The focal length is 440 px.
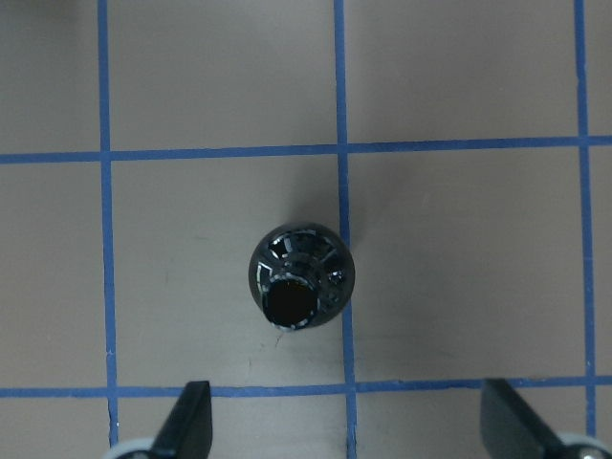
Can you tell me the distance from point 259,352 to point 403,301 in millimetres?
154

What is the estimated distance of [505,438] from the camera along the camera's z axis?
12.8cm

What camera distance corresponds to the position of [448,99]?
443 mm

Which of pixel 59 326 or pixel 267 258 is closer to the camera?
pixel 267 258

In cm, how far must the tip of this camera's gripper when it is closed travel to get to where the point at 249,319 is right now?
29.8

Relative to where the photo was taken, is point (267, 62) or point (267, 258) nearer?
point (267, 258)

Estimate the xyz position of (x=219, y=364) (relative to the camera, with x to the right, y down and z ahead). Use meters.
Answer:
(-0.092, 0.138, 0.448)

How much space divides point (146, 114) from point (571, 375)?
0.50 m

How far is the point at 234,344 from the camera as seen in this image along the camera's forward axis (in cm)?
44.8

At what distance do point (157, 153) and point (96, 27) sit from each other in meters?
0.14

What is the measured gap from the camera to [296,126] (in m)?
0.45

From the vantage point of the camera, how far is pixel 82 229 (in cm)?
45.0

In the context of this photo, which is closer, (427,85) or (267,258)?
(267,258)

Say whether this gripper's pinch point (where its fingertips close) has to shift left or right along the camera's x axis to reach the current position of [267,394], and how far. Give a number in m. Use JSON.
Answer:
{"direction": "left", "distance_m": 0.055}

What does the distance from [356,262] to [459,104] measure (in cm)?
18.9

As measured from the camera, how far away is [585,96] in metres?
0.44

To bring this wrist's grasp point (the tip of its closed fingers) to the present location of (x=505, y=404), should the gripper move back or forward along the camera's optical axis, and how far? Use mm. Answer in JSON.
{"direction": "back", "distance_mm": 33}

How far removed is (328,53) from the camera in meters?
0.44

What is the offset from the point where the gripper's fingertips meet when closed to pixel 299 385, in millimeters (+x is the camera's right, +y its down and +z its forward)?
(-22, 100, 287)

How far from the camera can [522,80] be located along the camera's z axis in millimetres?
441

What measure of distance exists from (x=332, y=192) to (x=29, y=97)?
32.4 centimetres

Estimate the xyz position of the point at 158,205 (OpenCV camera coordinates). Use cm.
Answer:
(-15.4, -2.4, 44.8)

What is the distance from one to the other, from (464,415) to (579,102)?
1.097 ft

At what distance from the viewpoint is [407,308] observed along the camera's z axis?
44.5cm

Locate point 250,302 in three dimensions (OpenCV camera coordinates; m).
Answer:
(-0.061, 0.075, 0.447)
